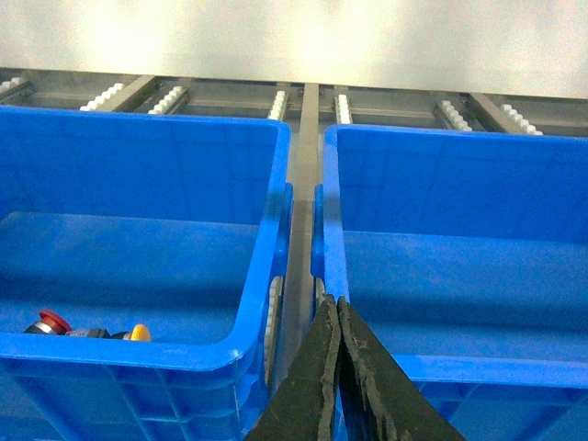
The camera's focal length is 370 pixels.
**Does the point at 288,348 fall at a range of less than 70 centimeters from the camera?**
yes

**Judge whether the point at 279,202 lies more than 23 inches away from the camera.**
no

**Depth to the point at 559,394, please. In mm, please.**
approx. 204 millimeters

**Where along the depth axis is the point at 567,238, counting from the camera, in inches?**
approx. 20.8 inches

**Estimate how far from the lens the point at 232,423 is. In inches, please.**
approx. 10.1 inches

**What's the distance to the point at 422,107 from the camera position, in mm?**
approx. 1009 millimeters

